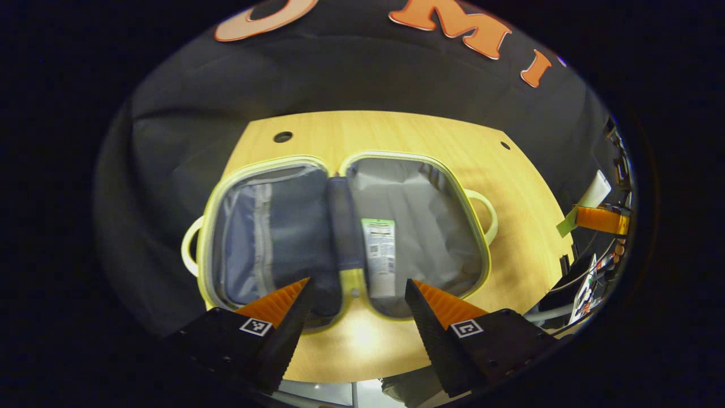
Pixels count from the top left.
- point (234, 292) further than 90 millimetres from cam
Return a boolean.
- True
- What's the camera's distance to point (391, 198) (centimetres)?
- Around 37 centimetres.
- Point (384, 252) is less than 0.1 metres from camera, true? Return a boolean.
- False
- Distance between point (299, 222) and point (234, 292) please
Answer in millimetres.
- Around 176 millimetres.
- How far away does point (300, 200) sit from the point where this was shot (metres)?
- Around 0.31 metres.
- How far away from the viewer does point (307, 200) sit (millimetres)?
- Around 304 millimetres.
